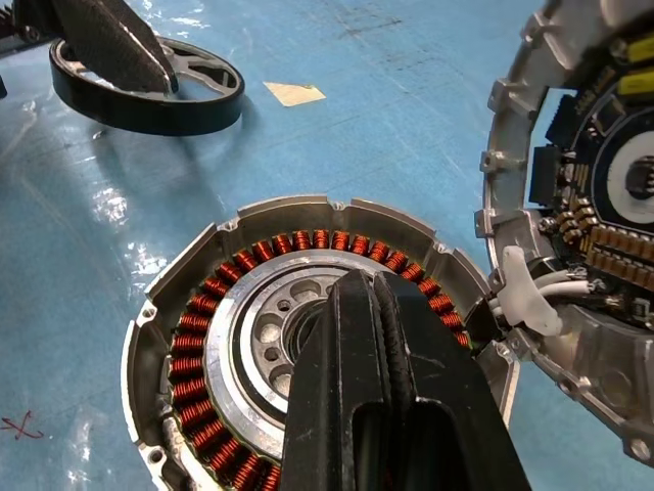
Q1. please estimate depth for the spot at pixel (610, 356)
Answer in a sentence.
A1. Relative to the camera, the spot at pixel (610, 356) sits at a depth of 3.1 in.

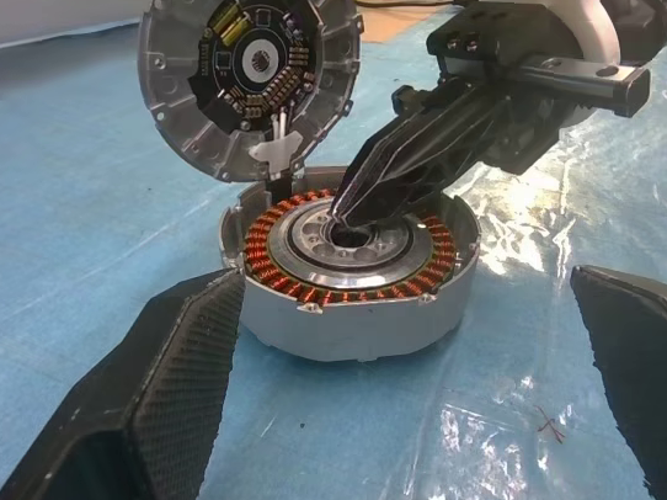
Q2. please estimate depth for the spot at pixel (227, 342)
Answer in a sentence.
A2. Relative to the camera, the spot at pixel (227, 342) sits at a depth of 3.7 in.

